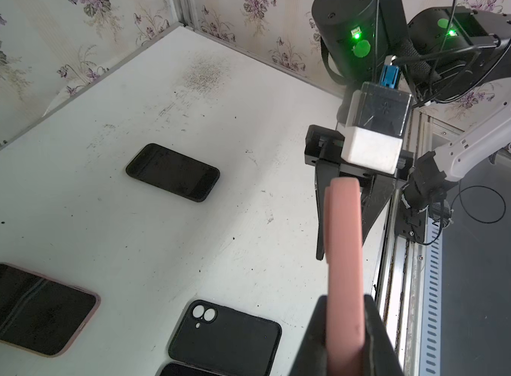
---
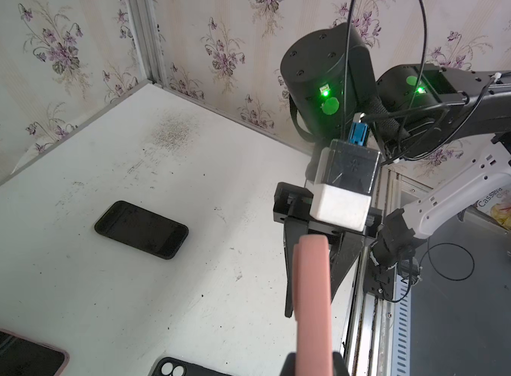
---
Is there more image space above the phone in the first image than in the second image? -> no
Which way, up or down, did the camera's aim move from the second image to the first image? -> down
